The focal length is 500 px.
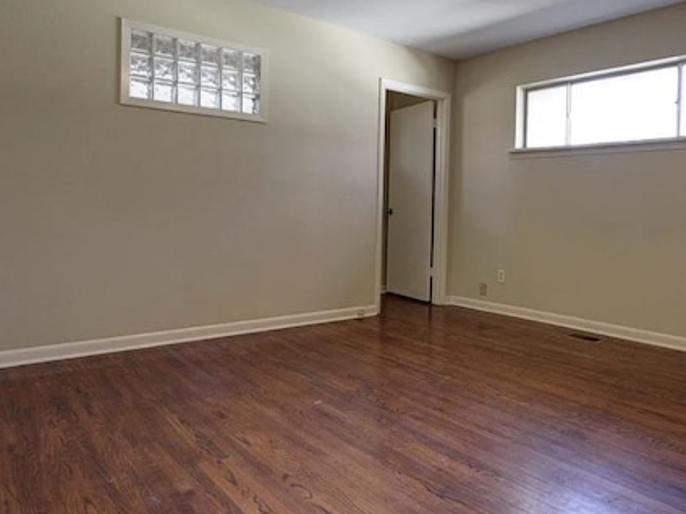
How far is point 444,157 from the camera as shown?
5.03 m

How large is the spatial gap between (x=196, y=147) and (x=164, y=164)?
0.25m

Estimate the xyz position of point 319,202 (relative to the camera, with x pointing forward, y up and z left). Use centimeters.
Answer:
(428, 46, 18)

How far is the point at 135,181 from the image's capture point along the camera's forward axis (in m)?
3.49

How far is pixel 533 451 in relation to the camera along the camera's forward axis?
195 cm

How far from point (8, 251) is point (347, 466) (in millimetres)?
2430

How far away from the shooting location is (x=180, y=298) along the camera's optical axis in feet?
12.2

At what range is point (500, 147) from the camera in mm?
4599

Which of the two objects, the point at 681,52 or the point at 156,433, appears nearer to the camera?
the point at 156,433

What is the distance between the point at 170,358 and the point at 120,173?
1.23 m

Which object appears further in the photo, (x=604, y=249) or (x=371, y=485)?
(x=604, y=249)

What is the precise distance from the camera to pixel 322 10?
12.7 feet

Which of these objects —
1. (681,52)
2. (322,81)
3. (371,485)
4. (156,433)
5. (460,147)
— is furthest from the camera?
(460,147)

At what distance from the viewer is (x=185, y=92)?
364 centimetres

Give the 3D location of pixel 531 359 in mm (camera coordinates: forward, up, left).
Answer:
(3183, -669, -1236)

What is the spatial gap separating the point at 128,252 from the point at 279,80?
170 cm

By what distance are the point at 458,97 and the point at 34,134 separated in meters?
3.62

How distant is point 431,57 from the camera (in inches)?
190

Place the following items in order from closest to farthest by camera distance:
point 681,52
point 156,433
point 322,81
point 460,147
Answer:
1. point 156,433
2. point 681,52
3. point 322,81
4. point 460,147

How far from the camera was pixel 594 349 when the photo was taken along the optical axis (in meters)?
3.37

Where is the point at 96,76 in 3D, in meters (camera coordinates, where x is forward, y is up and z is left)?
(3.32, 1.14, 1.52)

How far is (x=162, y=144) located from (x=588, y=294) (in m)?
3.42

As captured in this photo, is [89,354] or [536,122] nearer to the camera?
[89,354]
